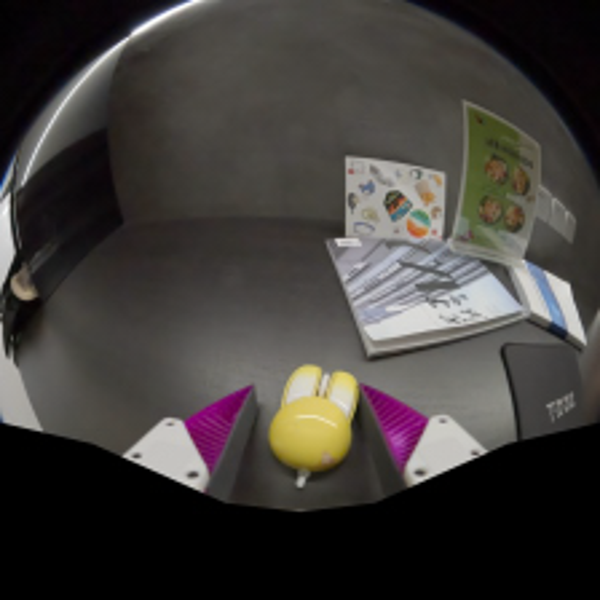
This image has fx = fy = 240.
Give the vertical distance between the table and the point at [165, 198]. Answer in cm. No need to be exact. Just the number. 6
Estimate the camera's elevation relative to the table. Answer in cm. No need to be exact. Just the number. 20
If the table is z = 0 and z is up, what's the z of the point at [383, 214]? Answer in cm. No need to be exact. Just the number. 5
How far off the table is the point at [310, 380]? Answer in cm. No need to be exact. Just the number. 5
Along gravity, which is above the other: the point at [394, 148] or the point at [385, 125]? point at [385, 125]
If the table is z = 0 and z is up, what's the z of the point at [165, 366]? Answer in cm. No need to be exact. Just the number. 0
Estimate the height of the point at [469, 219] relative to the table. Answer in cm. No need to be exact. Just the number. 9
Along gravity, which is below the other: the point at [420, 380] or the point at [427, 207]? point at [420, 380]
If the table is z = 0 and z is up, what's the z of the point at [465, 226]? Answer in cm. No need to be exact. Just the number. 7
